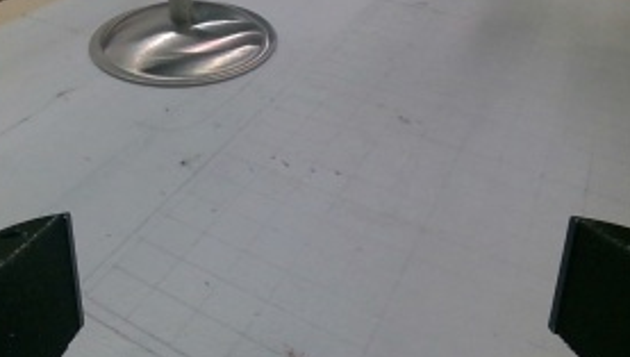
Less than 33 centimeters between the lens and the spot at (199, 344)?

yep

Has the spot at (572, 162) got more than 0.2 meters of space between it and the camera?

yep

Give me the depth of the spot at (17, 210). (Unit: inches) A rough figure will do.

10 inches

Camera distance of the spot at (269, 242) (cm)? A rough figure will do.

24 centimeters

